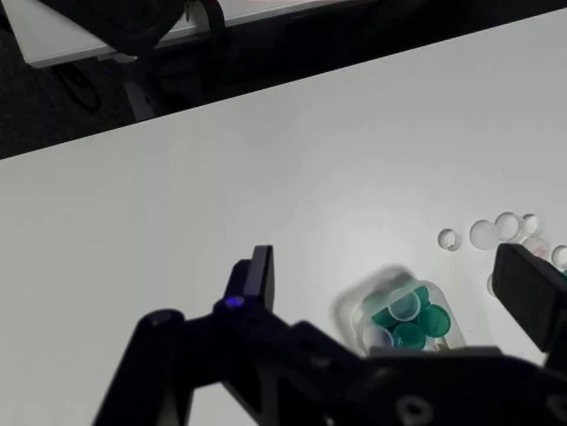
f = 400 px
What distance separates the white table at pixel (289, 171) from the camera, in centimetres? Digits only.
48.3
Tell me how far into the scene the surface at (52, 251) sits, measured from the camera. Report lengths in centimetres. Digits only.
44.6
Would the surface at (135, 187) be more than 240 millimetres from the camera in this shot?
yes
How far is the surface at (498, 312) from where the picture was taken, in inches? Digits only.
21.9
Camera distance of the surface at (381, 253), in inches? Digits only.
20.3
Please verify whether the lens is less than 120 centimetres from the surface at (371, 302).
yes
